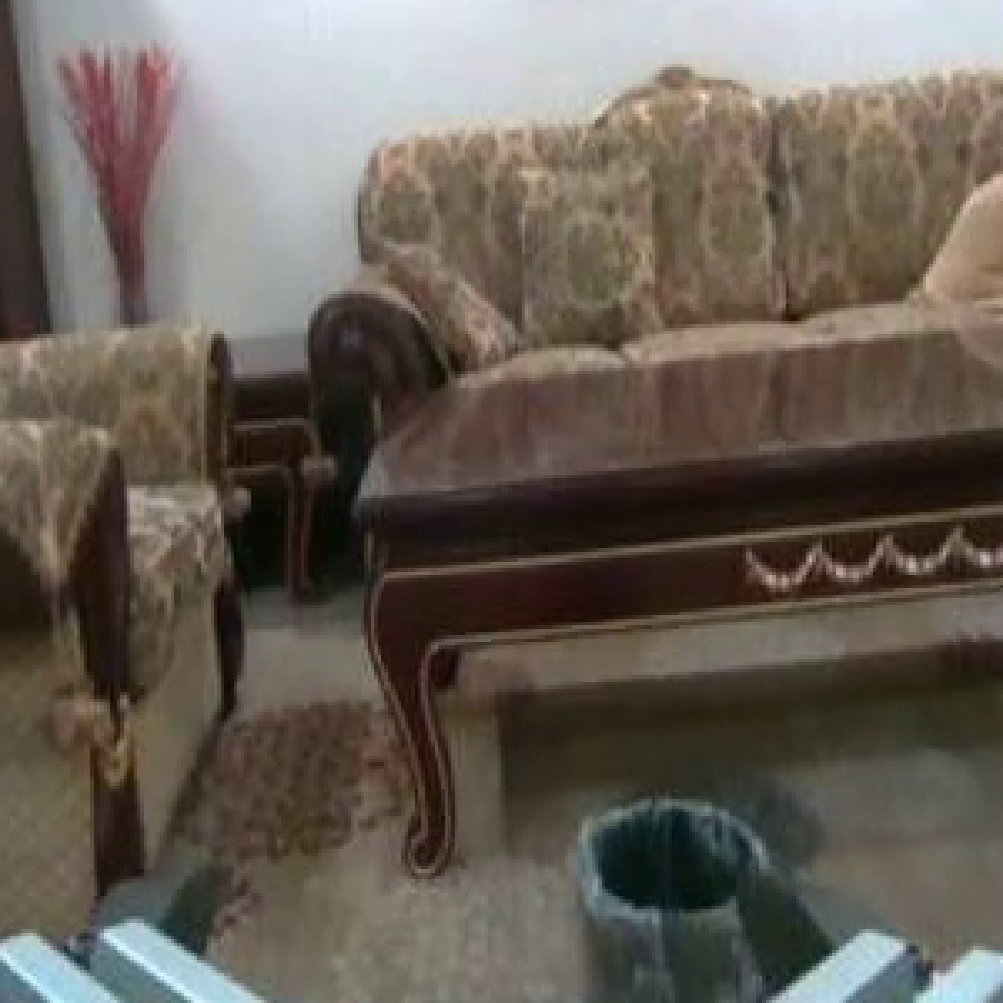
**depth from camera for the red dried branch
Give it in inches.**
138.5

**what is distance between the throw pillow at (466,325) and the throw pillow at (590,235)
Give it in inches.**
20.6

